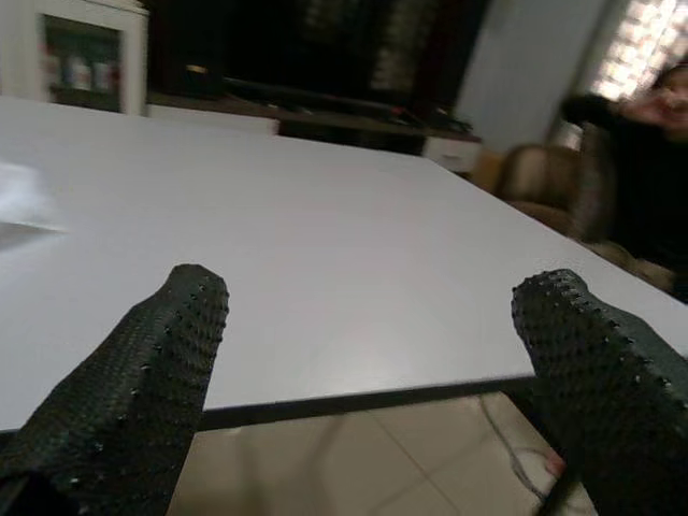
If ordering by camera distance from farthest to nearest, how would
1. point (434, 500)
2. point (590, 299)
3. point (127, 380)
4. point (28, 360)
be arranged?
point (434, 500)
point (28, 360)
point (590, 299)
point (127, 380)

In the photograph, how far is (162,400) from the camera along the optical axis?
6.8cm

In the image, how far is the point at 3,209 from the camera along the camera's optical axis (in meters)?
0.282

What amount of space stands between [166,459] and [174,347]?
17 millimetres

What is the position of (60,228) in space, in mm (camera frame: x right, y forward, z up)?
(-213, 324, 18)

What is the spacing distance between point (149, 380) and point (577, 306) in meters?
0.073

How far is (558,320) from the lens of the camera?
0.086 meters

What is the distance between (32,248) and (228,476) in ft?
2.387

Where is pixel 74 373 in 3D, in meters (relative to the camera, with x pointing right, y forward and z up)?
(-0.039, 0.062, -0.017)

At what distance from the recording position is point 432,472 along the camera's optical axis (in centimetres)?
98.2

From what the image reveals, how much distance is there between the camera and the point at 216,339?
9.5 cm

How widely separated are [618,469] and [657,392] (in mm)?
16

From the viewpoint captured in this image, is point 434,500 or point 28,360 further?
point 434,500

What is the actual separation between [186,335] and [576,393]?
72 millimetres

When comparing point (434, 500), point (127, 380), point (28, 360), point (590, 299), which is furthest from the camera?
point (434, 500)

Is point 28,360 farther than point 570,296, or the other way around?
point 28,360

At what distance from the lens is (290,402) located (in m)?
0.236

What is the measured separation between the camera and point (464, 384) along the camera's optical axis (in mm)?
290

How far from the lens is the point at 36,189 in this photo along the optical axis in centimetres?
30.8

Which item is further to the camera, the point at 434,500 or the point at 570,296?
the point at 434,500

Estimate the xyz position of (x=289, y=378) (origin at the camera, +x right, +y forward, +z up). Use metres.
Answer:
(-0.032, 0.250, -0.072)

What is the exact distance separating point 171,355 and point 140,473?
0.057ft

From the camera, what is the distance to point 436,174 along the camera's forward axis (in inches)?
30.71
